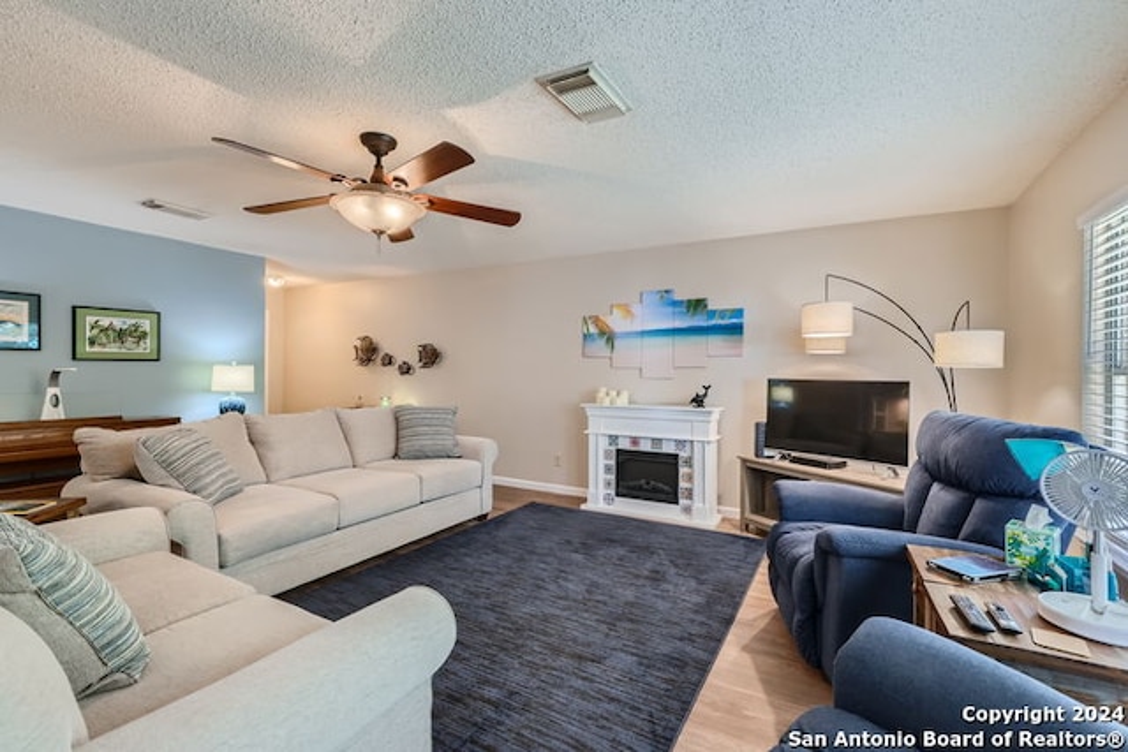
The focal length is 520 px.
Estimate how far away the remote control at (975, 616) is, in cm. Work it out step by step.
Opposite edges: (956, 594), (987, 634)
Physical span parallel to the image plane ≈ 12.5 cm
Span in the image = √((987 − 956)² + (634 − 594)²) = 51 px
Depth = focal length × physical span / span in the image = 520 × 12.5 / 51 = 127.5 cm
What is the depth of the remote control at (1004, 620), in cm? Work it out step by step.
Opposite edges: (988, 603), (1016, 635)
Physical span parallel to the image plane ≈ 10.3 cm
Span in the image = √((1016 − 988)² + (635 − 603)²) = 43 px
Depth = focal length × physical span / span in the image = 520 × 10.3 / 43 = 124.6 cm
